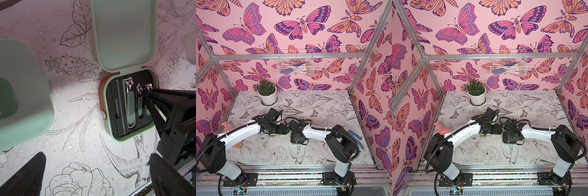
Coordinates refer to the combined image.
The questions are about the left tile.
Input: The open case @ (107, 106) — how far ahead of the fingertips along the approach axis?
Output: Around 0.094 m.
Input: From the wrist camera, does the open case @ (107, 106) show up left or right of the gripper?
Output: Right.
